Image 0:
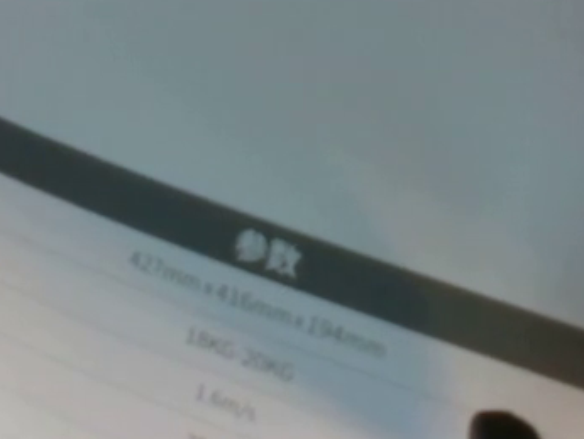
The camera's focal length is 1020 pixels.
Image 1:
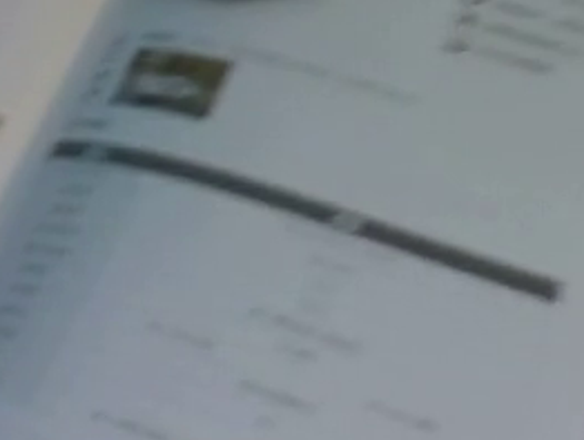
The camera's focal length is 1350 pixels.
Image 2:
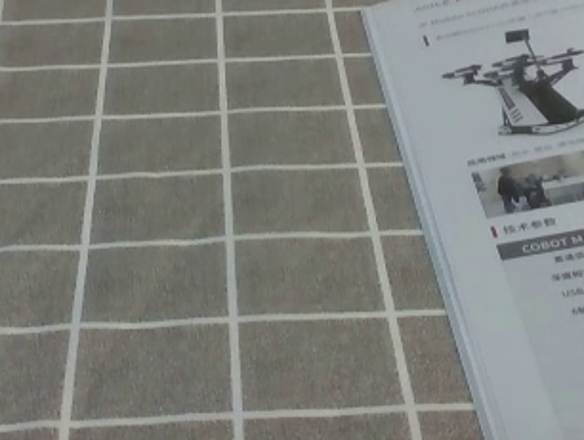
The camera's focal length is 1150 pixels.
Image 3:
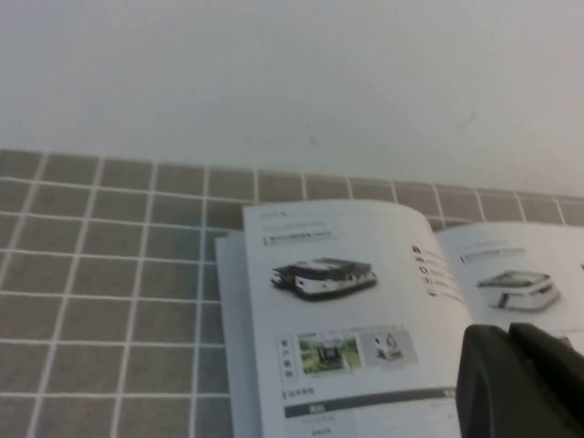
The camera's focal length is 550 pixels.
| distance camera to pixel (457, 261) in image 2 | 36.7 centimeters |
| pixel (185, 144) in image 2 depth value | 42.6 centimeters |
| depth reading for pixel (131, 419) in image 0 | 15.4 centimeters |
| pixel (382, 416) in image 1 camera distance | 39.2 centimeters |
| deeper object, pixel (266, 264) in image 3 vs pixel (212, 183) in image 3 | pixel (212, 183) in image 3 |
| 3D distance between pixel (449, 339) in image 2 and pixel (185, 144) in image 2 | 13.6 centimeters |
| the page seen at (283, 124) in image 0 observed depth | 13.5 centimeters |
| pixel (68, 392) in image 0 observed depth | 15.8 centimeters |
